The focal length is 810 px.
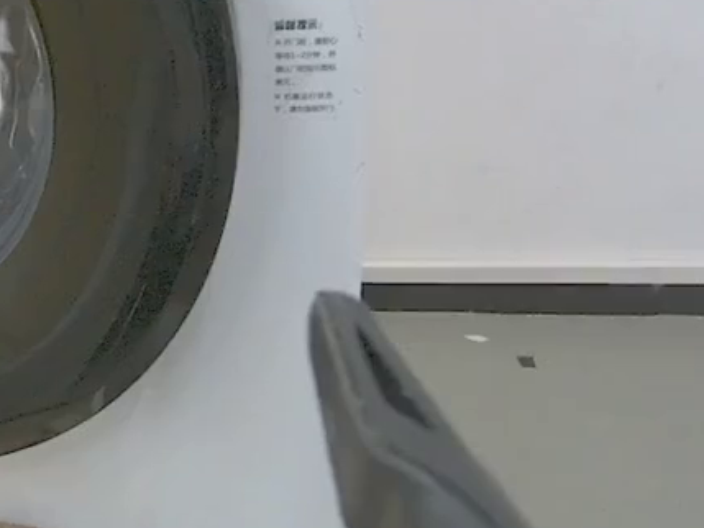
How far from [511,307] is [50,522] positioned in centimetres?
67.6

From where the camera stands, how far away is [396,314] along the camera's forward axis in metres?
1.073

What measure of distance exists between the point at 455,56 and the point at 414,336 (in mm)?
330

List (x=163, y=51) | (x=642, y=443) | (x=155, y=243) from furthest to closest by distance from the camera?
(x=642, y=443) → (x=155, y=243) → (x=163, y=51)

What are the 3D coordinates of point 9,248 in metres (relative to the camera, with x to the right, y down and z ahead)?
(-0.202, -0.010, 0.451)

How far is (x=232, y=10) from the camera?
349 millimetres

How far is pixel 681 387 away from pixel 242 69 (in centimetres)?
73.4

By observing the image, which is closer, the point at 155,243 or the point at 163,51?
the point at 163,51

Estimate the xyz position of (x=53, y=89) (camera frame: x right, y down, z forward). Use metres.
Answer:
(-0.146, -0.088, 0.381)

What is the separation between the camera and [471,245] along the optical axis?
1.035m

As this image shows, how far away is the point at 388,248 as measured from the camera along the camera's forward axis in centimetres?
103.4

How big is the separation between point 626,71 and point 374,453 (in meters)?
0.920

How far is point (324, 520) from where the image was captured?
54.8cm

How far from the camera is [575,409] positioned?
3.056 feet

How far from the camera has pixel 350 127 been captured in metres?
0.413

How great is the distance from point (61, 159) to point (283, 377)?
187 mm

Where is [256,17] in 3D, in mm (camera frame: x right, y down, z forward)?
(-45, -117, 384)

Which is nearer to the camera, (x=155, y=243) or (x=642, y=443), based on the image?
(x=155, y=243)

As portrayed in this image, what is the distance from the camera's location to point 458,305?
3.510ft

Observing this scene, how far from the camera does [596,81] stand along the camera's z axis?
0.941 meters

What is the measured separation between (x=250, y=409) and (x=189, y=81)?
0.223 metres

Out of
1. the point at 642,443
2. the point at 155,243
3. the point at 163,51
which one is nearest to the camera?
the point at 163,51
